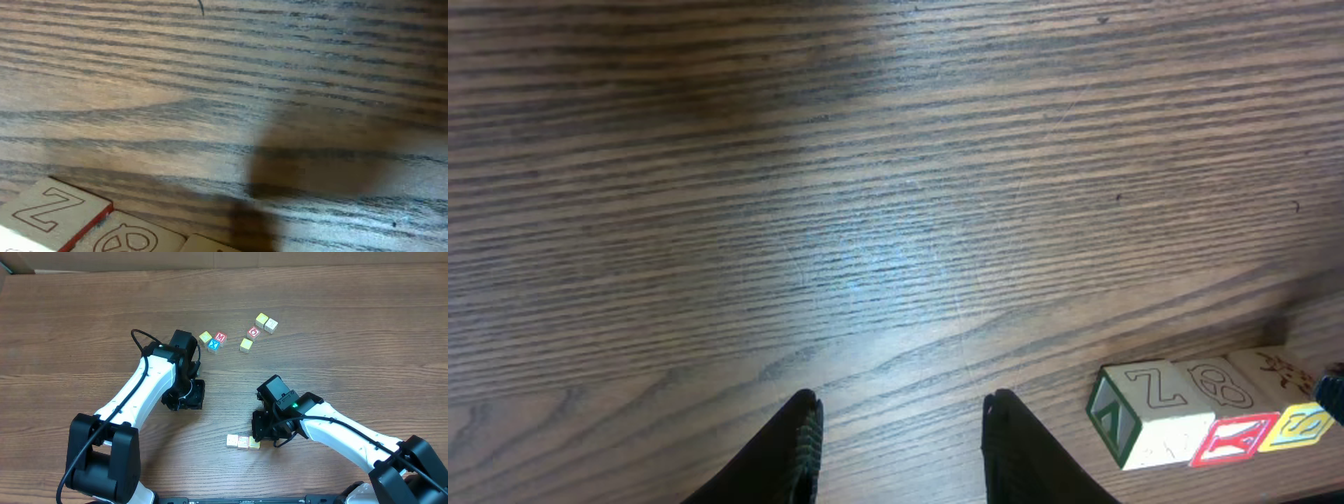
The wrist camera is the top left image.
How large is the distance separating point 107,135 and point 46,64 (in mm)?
30

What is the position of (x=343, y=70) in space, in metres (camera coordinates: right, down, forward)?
(0.026, -0.012, 0.088)

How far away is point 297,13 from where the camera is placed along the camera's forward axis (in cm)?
8.7

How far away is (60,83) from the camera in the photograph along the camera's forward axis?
0.393ft

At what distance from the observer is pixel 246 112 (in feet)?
0.329

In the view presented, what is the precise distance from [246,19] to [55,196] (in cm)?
8.9

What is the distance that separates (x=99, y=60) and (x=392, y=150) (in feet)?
0.268

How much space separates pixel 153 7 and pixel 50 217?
74mm

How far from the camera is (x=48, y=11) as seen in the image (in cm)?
11.1

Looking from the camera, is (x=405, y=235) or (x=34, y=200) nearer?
(x=405, y=235)

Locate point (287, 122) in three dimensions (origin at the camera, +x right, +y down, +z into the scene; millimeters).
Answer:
(15, -1, 97)

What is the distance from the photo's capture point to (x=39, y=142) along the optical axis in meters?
0.134

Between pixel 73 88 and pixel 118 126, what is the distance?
0.062ft

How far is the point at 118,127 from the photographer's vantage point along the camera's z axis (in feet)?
0.386

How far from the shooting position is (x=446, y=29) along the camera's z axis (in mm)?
78

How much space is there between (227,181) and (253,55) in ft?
0.123

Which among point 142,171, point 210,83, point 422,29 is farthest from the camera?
point 142,171

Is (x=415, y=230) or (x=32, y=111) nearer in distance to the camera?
(x=415, y=230)

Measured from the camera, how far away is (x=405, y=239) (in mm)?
97

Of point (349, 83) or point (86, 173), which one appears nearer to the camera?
point (349, 83)

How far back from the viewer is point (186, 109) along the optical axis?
0.106 meters

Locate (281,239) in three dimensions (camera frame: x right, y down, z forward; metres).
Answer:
(0.016, 0.033, 0.111)

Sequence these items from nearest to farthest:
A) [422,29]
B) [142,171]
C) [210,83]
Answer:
[422,29]
[210,83]
[142,171]
